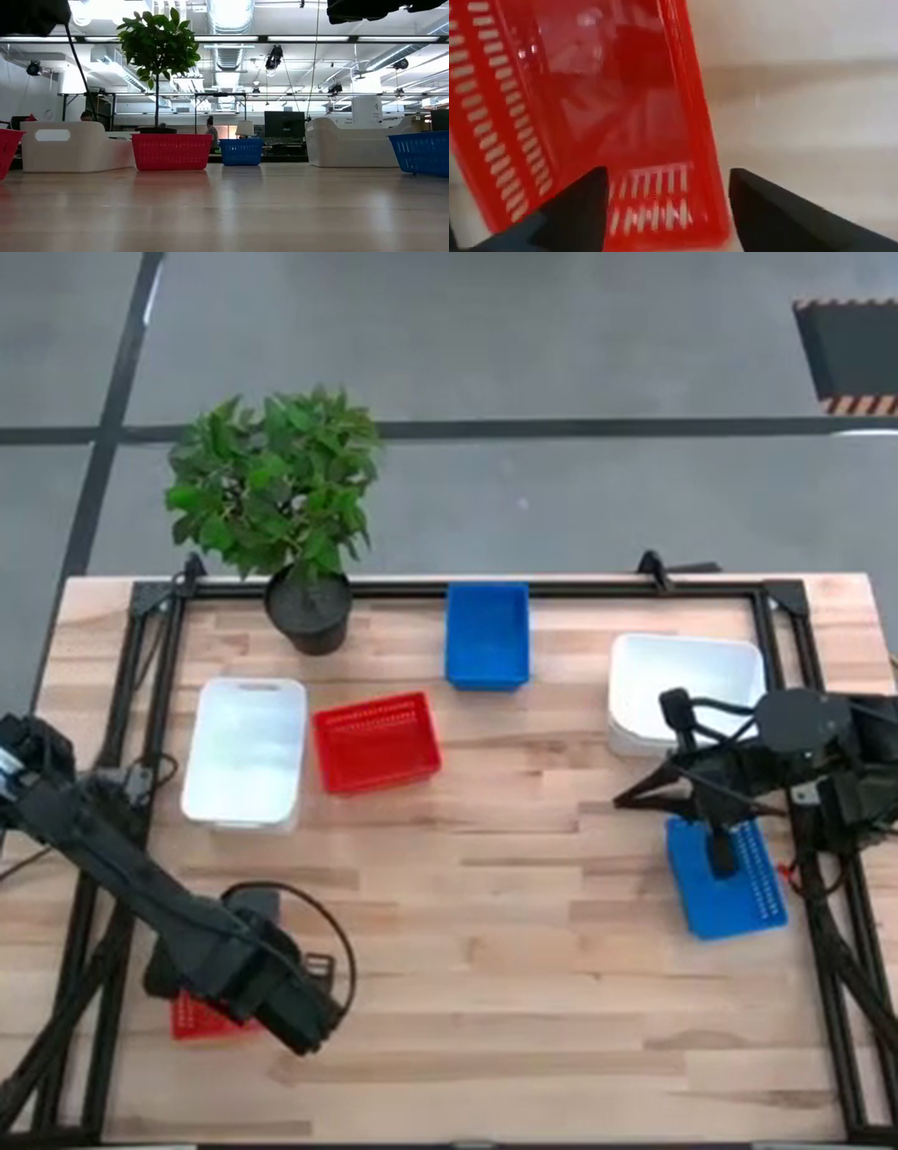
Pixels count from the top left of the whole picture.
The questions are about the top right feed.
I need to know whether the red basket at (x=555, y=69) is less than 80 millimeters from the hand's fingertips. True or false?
false

